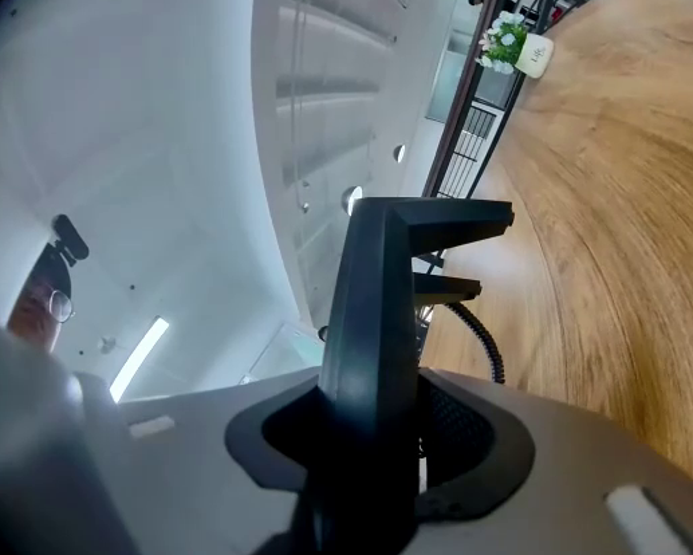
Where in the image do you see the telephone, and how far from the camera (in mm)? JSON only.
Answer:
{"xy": [378, 319], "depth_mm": 93}

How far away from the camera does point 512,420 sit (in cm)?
4.7

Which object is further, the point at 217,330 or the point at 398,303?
the point at 217,330

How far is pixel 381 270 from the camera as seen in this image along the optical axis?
10.1 centimetres

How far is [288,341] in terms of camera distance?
11.490 ft

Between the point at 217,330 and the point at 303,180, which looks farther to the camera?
the point at 303,180

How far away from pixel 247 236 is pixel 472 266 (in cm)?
238.3

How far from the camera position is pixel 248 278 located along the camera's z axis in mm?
3200

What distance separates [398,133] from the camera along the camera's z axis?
193.03 inches

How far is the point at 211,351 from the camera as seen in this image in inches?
109.10

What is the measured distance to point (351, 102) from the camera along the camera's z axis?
3.708 m

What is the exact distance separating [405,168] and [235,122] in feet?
18.776

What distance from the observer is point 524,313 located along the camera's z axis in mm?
197

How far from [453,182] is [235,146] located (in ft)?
19.720

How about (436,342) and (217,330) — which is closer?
(436,342)

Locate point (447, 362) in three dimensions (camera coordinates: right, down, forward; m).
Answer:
(0.219, 0.195, 0.397)

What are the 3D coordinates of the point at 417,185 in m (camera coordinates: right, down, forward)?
(2.289, -3.061, 6.001)

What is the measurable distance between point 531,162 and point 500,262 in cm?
22.8
